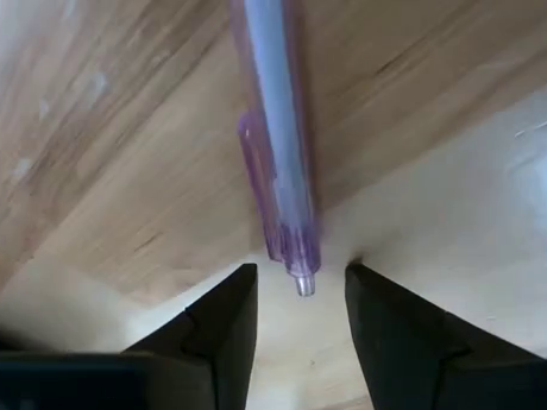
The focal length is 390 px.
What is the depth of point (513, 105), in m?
0.07
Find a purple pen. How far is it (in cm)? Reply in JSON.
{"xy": [271, 126], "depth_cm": 7.0}
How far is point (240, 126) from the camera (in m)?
0.07
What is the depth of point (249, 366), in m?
0.09
